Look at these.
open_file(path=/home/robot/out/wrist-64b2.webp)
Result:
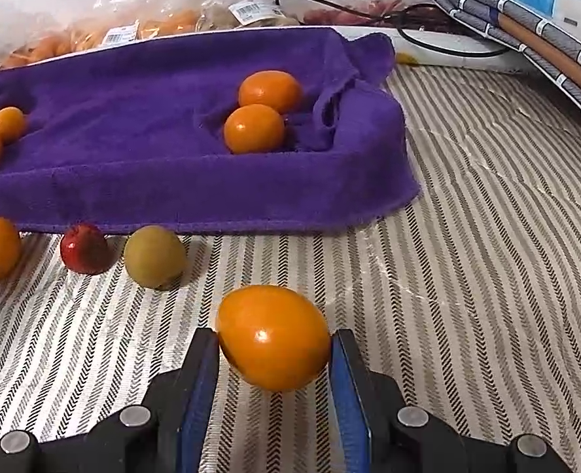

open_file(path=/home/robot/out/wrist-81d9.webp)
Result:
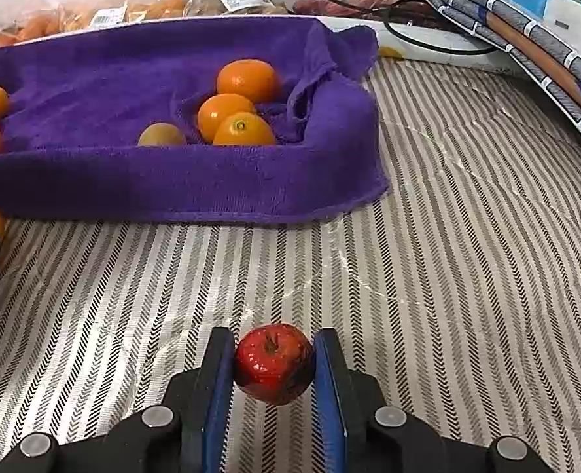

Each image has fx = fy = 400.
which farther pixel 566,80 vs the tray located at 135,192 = pixel 566,80
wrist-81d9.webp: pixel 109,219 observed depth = 19.0 cm
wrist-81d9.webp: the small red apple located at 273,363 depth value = 10.4 cm
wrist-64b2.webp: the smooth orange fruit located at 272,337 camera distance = 10.6 cm
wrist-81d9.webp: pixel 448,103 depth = 28.4 cm
